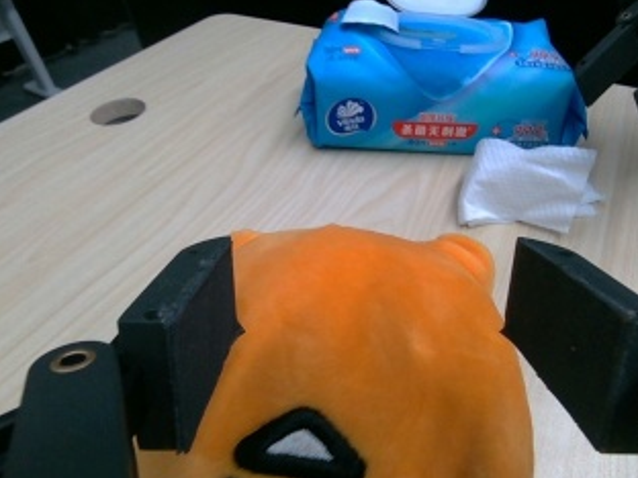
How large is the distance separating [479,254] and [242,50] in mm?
420

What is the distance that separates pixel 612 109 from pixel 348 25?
0.243 metres

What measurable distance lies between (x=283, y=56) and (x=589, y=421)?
1.550 feet

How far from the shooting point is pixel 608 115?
36.8 centimetres

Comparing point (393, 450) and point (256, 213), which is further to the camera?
point (256, 213)

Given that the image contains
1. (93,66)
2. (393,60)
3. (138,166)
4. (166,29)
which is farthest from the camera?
(93,66)

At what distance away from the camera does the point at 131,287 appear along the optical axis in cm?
26.5

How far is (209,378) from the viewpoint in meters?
0.081

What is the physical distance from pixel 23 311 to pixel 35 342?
26 millimetres

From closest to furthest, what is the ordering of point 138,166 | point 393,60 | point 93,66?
1. point 393,60
2. point 138,166
3. point 93,66

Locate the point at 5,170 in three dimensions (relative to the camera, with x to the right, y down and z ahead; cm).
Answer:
(-24.8, -5.4, 35.7)

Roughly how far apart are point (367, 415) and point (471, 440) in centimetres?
2.8

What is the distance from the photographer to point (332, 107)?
1.056 feet

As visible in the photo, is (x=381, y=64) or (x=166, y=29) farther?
(x=166, y=29)

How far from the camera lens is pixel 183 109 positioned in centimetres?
41.0

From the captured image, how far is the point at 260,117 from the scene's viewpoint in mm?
393

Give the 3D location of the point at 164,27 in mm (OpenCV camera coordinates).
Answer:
(-439, -604, 1273)

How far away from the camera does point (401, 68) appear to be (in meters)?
0.305

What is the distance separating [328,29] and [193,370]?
318 mm

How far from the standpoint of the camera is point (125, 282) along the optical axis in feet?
0.880

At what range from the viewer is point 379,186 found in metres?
0.318

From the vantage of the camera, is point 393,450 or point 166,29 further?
point 166,29

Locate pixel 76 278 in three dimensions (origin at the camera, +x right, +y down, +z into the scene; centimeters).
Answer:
(-14.7, 2.4, 27.3)
